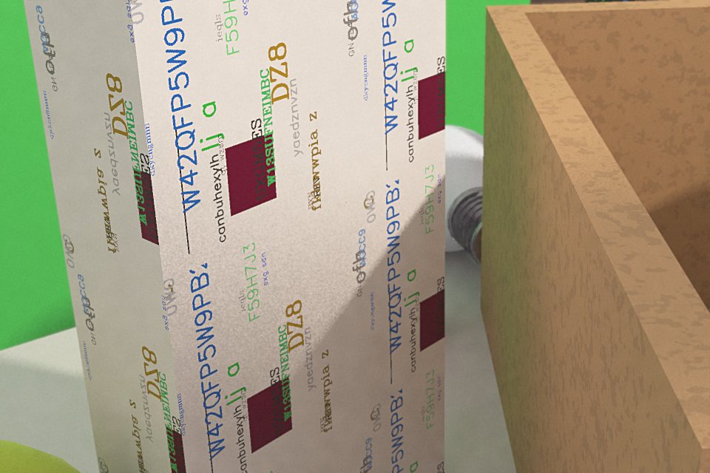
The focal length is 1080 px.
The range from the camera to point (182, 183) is 9 in.
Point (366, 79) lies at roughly 10 in from the camera.
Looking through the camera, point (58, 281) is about 28 in away.
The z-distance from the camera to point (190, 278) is 9 in.
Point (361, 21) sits 10 in from the camera.
